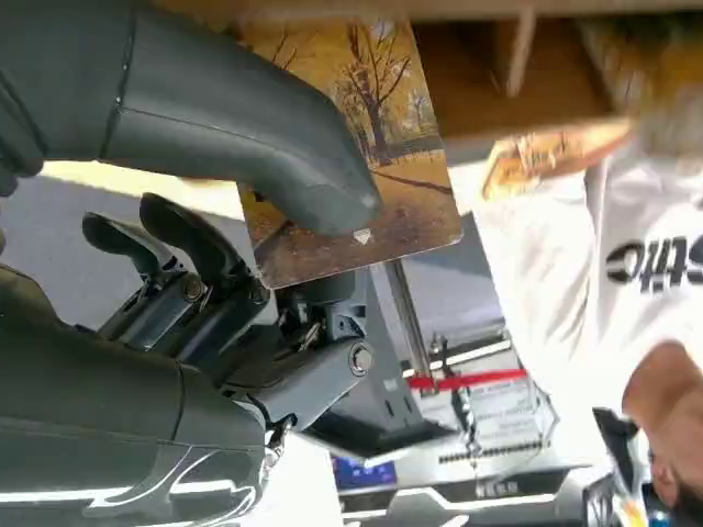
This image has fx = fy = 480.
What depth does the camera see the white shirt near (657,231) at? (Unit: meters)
0.72 m.

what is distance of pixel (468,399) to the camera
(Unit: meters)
6.81 m.

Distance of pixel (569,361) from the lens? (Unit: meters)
0.70 m.

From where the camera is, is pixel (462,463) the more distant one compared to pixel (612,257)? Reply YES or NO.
YES.

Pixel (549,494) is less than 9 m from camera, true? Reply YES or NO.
YES.

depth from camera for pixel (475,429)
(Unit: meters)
6.77 m.

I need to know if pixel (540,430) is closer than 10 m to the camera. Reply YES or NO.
YES.

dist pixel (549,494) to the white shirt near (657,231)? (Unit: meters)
6.90 m.

